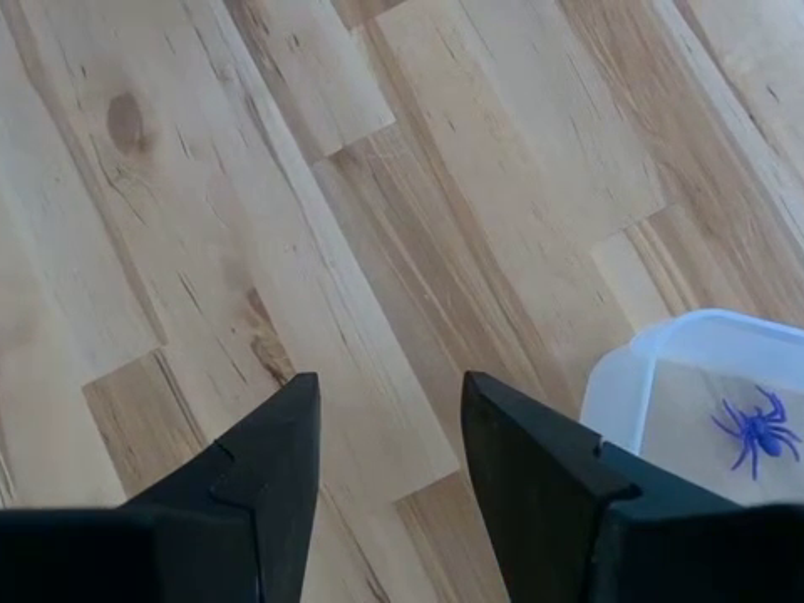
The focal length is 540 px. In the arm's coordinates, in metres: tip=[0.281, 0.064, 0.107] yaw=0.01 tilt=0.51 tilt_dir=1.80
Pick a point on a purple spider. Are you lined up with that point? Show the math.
Purple spider: at (762, 432)
Going straight down, the gripper lands at: (409, 385)
Offset right in the picture ≈ 0.138 m
Offset up in the picture ≈ -0.018 m
Picture right, in the arm's axes = (cos(yaw), sin(yaw)) = (cos(0.01), sin(0.01)) = (1.000, 0.010)
Picture up, in the arm's axes = (-sin(yaw), cos(yaw)) = (-0.010, 1.000)
Move = offset right * picture right + offset up * picture up = 0.138 * (1.000, 0.010) + (-0.018) * (-0.010, 1.000) = (0.138, -0.017) m
Goal = tip + move = (0.281, 0.064) + (0.138, -0.017) = (0.419, 0.047) m
Distance to move = sqrt(0.138^2 + (-0.017)^2) = 0.139 m
Lined up (within 0.02 m)? 0.139 >= 0.02, so no
